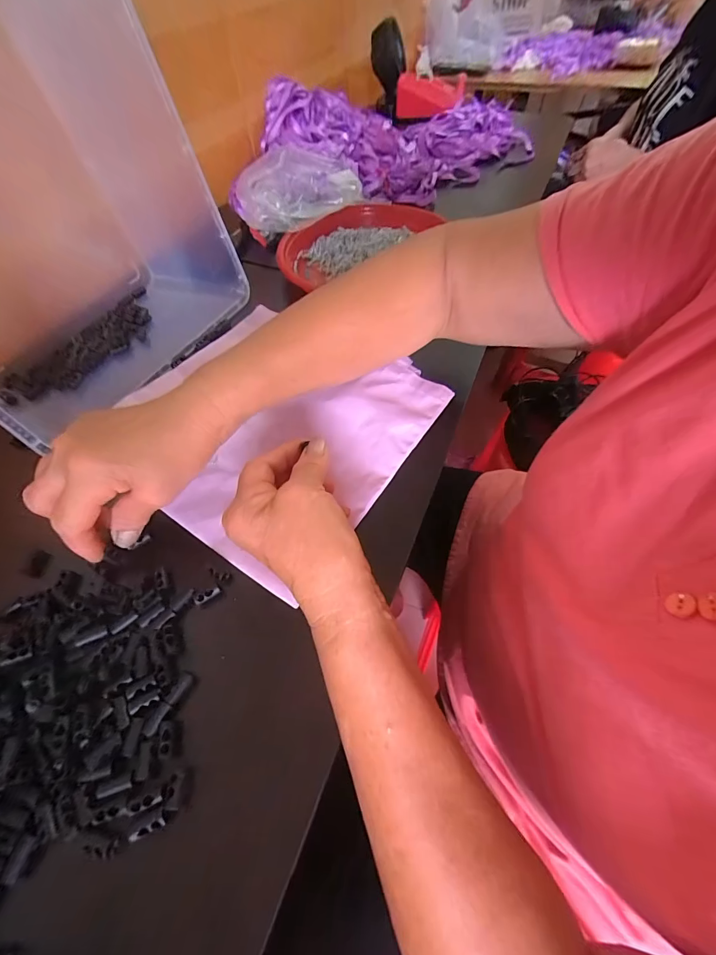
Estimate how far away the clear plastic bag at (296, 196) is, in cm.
52.2
